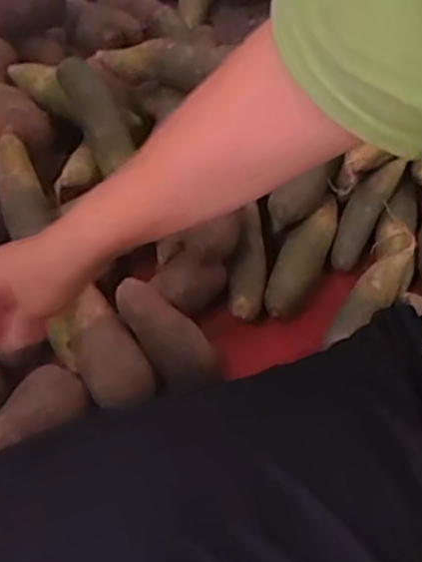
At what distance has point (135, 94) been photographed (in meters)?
0.90

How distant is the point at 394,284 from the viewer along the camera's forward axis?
0.76 meters

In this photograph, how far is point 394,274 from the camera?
2.512 ft

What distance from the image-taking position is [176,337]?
2.415 feet

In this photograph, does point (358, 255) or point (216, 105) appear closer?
point (216, 105)

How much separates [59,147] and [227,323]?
35.8cm

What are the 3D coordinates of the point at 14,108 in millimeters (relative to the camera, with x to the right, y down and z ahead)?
(-242, -205, 806)

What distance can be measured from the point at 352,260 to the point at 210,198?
462 millimetres

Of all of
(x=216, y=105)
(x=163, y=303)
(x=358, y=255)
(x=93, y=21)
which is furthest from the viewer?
(x=93, y=21)

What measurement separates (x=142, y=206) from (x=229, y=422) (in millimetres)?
165

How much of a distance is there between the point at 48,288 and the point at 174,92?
469 millimetres

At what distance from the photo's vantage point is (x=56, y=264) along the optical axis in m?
0.42

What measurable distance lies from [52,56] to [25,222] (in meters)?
0.45

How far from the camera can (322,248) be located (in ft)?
2.67

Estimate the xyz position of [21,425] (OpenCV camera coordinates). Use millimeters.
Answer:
(-212, 164, 661)

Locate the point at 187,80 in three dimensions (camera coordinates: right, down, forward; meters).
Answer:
(-0.028, -0.245, 0.819)

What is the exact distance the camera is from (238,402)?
1.017ft

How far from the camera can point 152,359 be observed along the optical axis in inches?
28.46

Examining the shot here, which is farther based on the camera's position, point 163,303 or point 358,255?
point 358,255

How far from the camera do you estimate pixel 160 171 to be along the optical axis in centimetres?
39.3

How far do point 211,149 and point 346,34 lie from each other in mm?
122

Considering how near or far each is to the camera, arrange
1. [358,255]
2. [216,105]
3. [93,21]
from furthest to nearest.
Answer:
[93,21] → [358,255] → [216,105]
